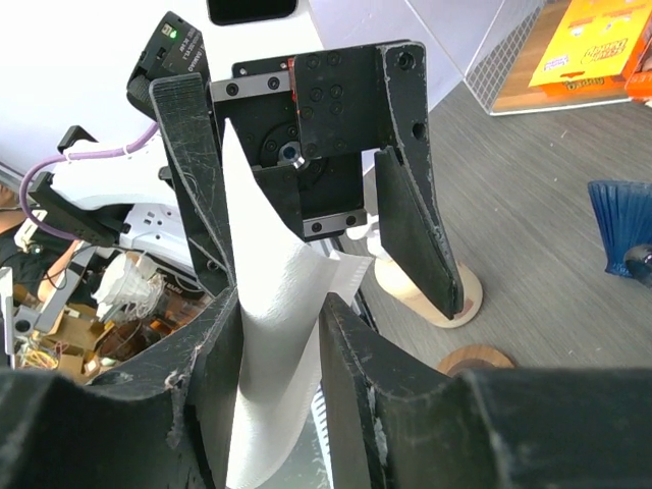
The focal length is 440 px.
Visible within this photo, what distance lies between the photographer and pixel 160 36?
0.250 meters

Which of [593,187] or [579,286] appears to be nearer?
[593,187]

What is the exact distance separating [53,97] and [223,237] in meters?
0.668

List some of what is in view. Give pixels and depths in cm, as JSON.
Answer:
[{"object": "filter", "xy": [266, 346], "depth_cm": 12.6}, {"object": "blue fluted dripper", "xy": [639, 219], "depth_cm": 39.6}]

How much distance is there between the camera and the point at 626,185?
39.2cm

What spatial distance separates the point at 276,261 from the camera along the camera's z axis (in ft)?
0.324

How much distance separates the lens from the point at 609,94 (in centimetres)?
53.3

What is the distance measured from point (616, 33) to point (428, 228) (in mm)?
484

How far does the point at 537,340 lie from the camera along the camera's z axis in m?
0.462

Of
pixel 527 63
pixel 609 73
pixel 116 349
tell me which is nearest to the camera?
pixel 609 73

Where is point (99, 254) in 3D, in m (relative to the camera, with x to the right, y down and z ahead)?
(-0.464, 0.020, 0.861)

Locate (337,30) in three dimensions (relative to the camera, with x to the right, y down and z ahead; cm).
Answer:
(1.7, -34.9, 71.9)

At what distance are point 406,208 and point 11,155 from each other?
2.551 ft

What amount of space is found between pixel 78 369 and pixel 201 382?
4013mm

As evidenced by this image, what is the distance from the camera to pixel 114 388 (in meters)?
0.039

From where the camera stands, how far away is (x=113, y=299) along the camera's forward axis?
0.830m

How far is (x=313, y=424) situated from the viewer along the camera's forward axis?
23.82 inches

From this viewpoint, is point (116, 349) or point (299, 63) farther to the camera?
point (116, 349)
